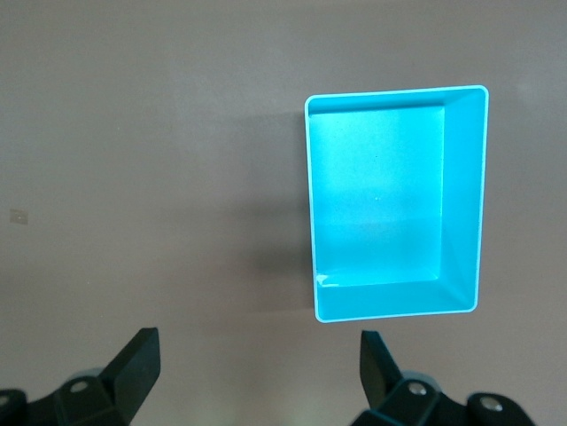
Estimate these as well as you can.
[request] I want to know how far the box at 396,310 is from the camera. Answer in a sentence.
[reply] Seen from the camera, the box at 396,310 lies at a depth of 50.7 centimetres.
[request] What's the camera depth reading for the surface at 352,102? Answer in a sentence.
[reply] From where the picture was taken, the surface at 352,102 is about 48.5 centimetres away.
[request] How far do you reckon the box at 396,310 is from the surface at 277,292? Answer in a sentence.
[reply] The 3D distance between the box at 396,310 and the surface at 277,292 comes to 20.0 centimetres.
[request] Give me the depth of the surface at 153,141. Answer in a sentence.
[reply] The distance between the lens and the surface at 153,141 is 54.5 centimetres.
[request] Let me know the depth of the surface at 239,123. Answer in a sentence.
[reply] The distance from the camera to the surface at 239,123 comes out to 54.3 centimetres.
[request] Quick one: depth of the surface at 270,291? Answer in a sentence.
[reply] The camera sees the surface at 270,291 at a depth of 59.6 centimetres.
